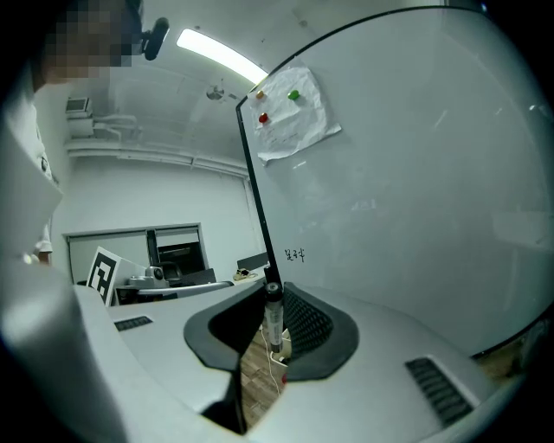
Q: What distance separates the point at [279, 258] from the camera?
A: 30.8 centimeters
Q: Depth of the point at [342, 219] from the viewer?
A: 21.7 centimeters
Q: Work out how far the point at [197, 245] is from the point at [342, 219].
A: 232.2 centimeters
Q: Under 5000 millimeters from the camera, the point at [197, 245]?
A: Yep
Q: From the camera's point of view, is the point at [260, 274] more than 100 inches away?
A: Nope
